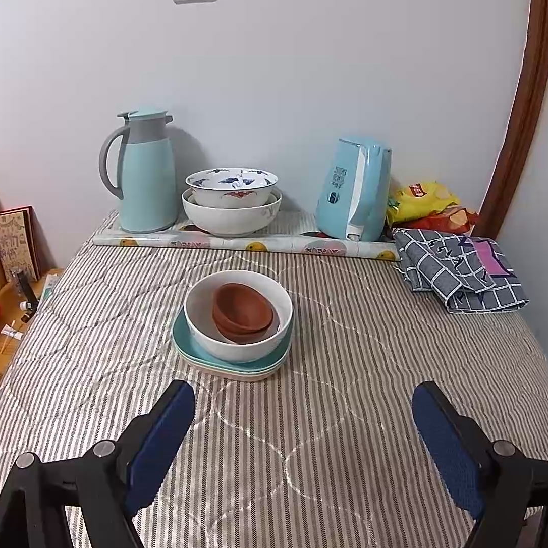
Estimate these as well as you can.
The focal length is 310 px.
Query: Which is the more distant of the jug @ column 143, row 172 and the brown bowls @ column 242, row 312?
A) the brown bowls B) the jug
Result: B
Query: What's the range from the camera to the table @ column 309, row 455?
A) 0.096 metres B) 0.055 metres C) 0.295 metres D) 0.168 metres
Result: C
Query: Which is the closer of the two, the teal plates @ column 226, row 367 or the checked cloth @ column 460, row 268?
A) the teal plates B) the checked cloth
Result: A
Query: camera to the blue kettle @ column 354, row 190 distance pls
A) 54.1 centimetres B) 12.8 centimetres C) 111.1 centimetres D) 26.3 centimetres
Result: A
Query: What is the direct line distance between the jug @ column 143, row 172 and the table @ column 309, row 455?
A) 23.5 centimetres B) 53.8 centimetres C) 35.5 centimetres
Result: B
